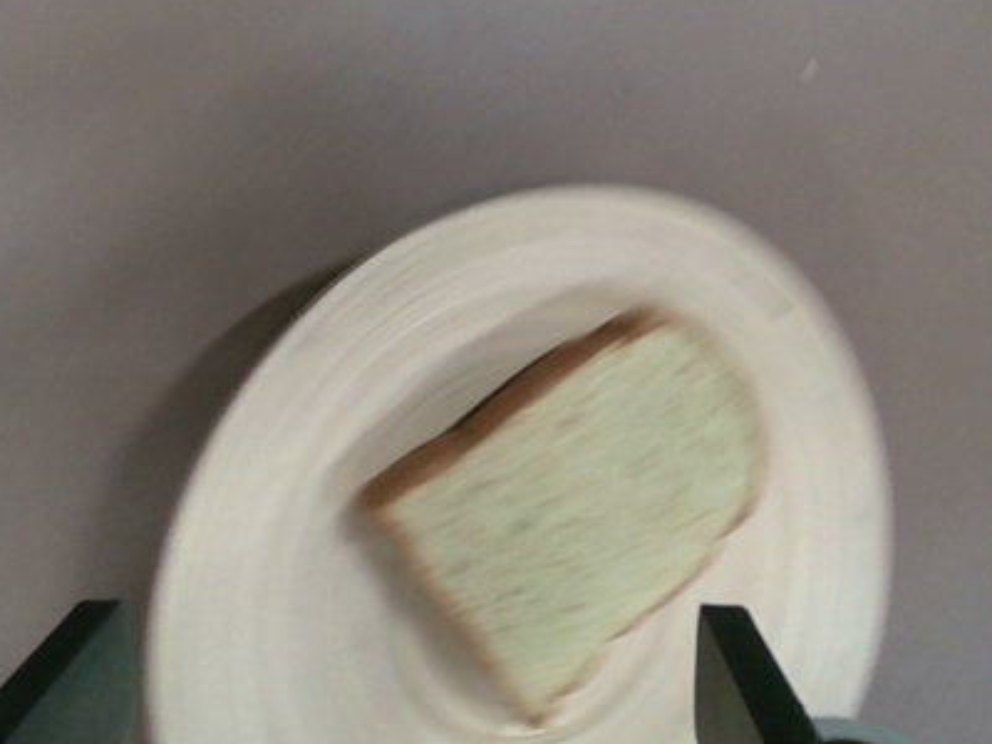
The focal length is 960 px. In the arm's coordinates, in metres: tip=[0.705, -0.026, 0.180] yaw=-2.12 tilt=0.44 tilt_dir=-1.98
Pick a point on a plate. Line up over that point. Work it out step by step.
Plate: at (296, 685)
Where the gripper would land: (236, 486)
Error right in the picture ~ 0.021 m
Error up in the picture ~ -0.075 m
Picture right, in the arm's axes = (cos(yaw), sin(yaw)) = (cos(-2.12), sin(-2.12)) = (-0.522, -0.853)
Picture up, in the arm's axes = (-sin(yaw), cos(yaw)) = (0.853, -0.522)
Move = error right * picture right + error up * picture up = 0.021 * (-0.522, -0.853) + (-0.075) * (0.853, -0.522) = (-0.075, 0.021) m
Goal = tip + move = (0.705, -0.026) + (-0.075, 0.021) = (0.630, -0.005) m
Length of the move = sqrt((-0.075)**2 + 0.021**2) = 0.078 m
Lined up already (within 0.02 m)? 0.078 >= 0.02, so no
